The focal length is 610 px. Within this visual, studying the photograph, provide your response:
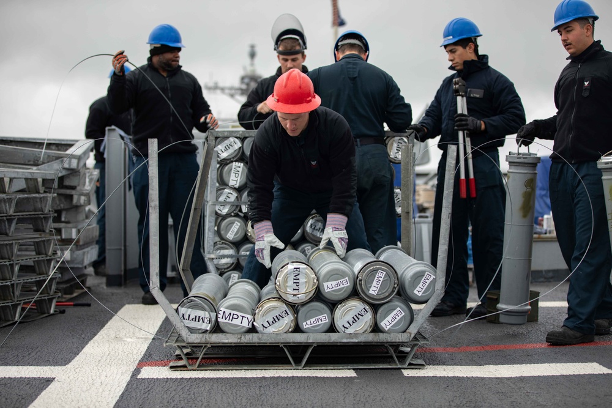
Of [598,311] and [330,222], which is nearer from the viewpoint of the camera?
[330,222]

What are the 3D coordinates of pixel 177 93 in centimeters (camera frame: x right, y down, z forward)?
(-123, -105, 582)

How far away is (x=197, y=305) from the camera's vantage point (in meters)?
3.65

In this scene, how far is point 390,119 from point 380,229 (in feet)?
3.10

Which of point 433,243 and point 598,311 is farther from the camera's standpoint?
point 433,243

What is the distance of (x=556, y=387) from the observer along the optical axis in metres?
3.44

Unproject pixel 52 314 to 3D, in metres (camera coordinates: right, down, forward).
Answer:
(-2.16, 0.94, 5.19)

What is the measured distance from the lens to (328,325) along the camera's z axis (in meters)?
3.71

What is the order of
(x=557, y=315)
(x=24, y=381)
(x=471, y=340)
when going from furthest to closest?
(x=557, y=315) > (x=471, y=340) > (x=24, y=381)

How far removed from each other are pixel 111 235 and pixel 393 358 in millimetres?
4056

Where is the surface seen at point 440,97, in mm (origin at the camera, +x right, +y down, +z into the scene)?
(1260, -999, 5711)

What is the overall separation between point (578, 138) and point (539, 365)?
67.6 inches

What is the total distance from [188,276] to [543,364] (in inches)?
107

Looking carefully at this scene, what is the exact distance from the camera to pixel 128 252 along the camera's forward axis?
272 inches

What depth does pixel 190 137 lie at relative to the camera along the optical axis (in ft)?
19.4

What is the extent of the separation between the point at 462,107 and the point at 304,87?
1.95 m

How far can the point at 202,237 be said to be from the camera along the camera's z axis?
668 cm

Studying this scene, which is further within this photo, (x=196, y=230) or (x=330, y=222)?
(x=196, y=230)

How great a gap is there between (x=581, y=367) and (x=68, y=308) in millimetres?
4204

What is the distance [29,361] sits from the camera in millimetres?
3883

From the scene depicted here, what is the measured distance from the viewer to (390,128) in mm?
5141

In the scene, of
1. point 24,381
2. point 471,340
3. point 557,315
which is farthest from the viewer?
point 557,315

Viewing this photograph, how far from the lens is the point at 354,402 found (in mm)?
3172
